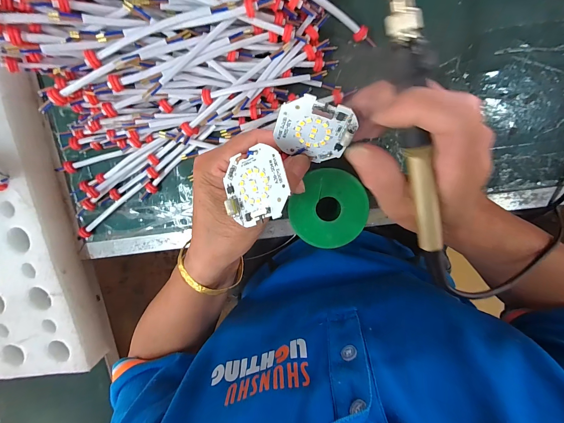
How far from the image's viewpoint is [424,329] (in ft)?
0.758

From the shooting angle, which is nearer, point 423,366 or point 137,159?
point 423,366

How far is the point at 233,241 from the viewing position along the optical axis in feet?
0.656

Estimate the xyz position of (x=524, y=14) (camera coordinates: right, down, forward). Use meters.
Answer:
(0.227, -0.185, 0.261)

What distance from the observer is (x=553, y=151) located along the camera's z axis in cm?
28.1

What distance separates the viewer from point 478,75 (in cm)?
27.4

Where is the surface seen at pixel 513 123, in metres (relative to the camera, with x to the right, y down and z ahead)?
(0.230, -0.088, 0.278)

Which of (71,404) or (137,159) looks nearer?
(137,159)

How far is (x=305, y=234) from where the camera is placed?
24.5 centimetres

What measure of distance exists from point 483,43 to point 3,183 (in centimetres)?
49.8

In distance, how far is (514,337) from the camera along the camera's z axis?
21.4cm

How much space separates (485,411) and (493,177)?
0.727ft

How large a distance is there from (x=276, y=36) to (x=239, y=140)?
0.409 feet

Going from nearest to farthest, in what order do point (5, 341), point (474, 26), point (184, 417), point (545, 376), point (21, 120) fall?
1. point (545, 376)
2. point (184, 417)
3. point (474, 26)
4. point (21, 120)
5. point (5, 341)

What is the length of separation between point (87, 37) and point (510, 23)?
1.224ft

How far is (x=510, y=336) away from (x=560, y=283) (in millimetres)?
84

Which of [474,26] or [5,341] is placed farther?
[5,341]

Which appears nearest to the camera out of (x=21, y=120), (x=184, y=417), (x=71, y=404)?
(x=184, y=417)

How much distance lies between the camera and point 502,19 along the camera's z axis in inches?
10.35

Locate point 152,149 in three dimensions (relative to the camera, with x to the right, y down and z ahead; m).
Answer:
(-0.137, -0.066, 0.302)

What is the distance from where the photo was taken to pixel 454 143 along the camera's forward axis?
0.131 metres

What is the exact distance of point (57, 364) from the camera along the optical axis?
13.68 inches

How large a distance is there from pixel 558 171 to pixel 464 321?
196 millimetres
